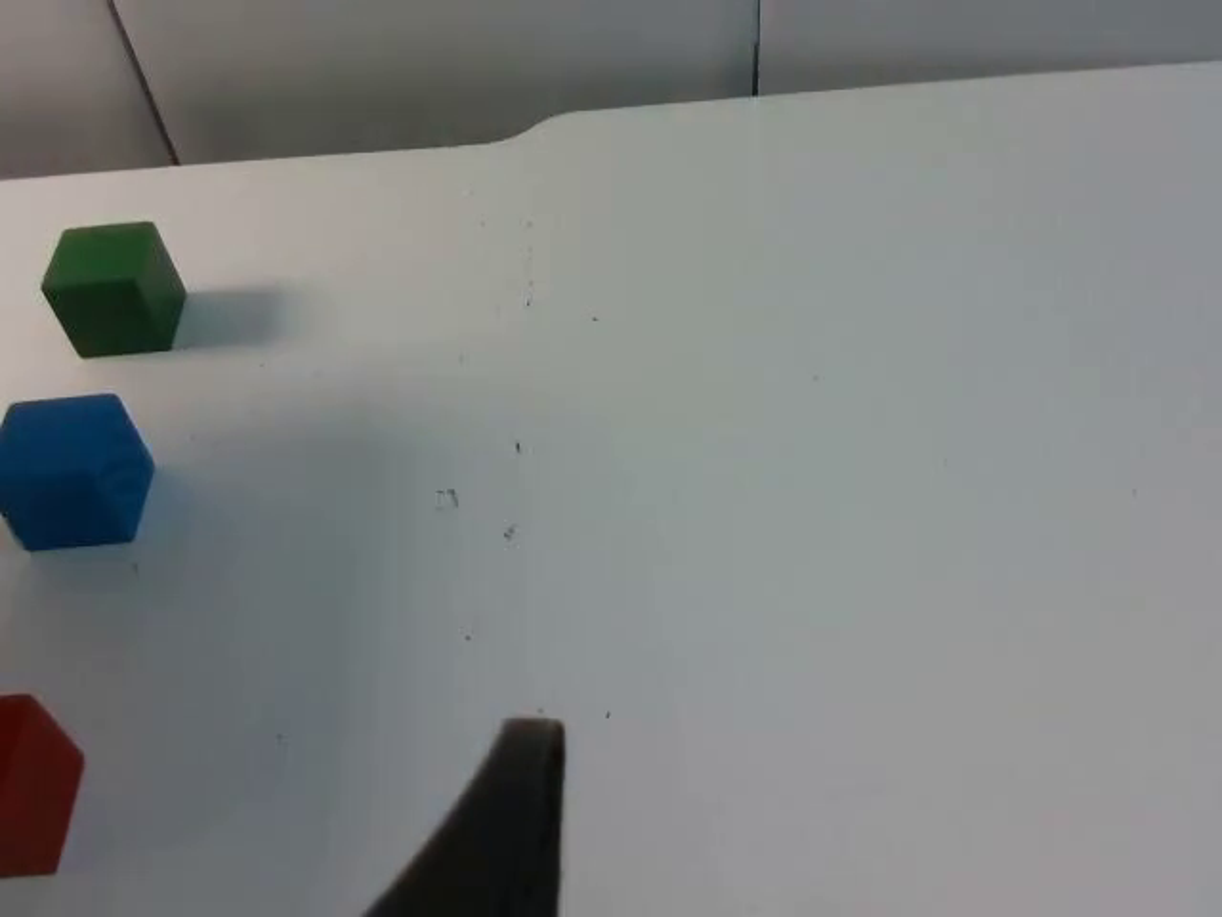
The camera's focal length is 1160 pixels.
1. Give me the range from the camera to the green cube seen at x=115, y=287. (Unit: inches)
24.2 inches
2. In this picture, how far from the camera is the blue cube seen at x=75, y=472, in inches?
20.6 inches
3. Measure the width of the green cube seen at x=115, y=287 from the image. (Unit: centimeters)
7.2 centimeters
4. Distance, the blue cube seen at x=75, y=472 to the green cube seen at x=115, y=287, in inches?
5.3 inches
